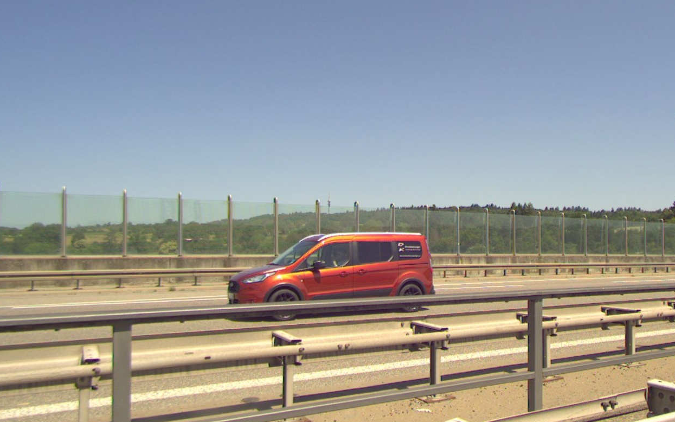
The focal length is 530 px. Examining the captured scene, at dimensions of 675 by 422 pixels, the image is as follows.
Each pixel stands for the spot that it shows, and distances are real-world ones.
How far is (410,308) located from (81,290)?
494 inches

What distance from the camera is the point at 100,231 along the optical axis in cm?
2148

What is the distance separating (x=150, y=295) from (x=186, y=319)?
6.74 metres

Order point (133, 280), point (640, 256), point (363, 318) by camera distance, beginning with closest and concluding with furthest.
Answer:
point (363, 318), point (133, 280), point (640, 256)

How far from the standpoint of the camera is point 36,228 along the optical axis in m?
20.7

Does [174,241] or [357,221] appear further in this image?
[357,221]

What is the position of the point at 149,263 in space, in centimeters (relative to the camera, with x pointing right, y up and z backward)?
(-729, -200, -2197)

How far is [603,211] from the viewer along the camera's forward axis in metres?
33.1

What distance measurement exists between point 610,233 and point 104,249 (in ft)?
96.0

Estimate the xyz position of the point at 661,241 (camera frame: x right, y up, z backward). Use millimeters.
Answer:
(22982, -2032, -35526)

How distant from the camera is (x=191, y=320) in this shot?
10.8m

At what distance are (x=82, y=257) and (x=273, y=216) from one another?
7491 mm

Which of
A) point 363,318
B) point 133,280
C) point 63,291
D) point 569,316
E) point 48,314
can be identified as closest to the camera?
point 569,316

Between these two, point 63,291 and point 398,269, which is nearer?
point 398,269

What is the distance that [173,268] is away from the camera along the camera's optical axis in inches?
834

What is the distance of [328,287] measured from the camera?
12.2 m

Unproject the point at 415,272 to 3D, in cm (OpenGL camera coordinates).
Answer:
(186, -138, -1248)

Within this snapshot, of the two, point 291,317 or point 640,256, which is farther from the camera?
point 640,256

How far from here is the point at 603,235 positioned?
108ft

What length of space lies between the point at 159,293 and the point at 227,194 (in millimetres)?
6770

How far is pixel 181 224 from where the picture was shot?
894 inches

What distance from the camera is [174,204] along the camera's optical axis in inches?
889

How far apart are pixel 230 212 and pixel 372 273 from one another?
12.6m
